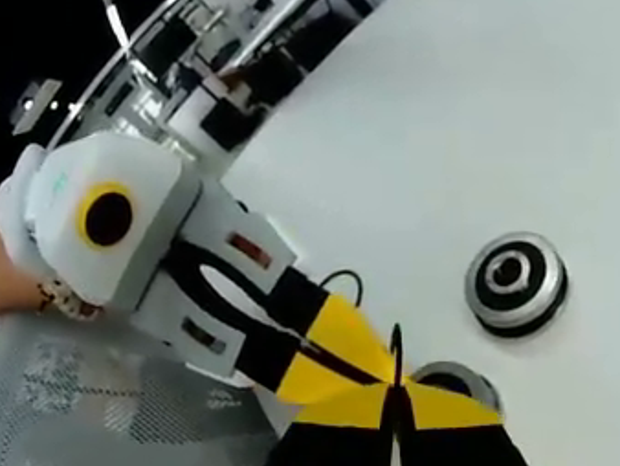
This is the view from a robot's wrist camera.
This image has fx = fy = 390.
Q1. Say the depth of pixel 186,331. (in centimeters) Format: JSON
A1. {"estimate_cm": 17}

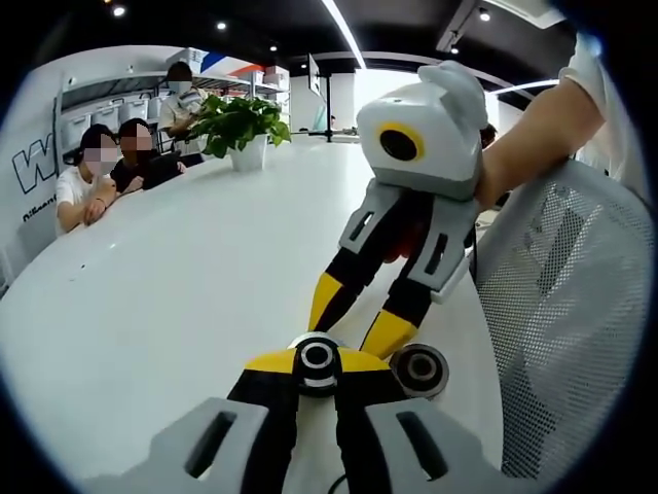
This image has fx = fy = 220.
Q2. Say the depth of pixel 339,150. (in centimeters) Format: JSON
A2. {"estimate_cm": 118}

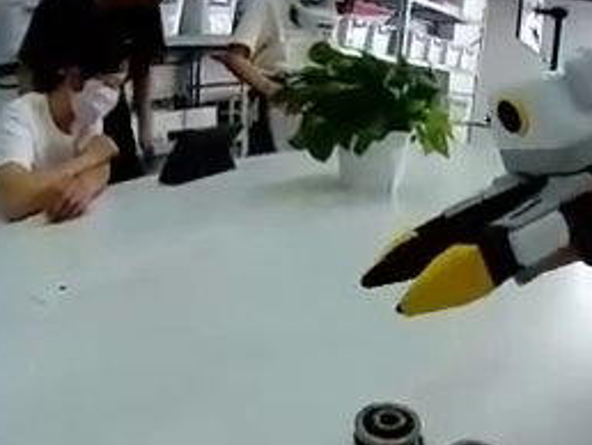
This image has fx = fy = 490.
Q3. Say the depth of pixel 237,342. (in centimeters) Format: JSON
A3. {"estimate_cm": 41}

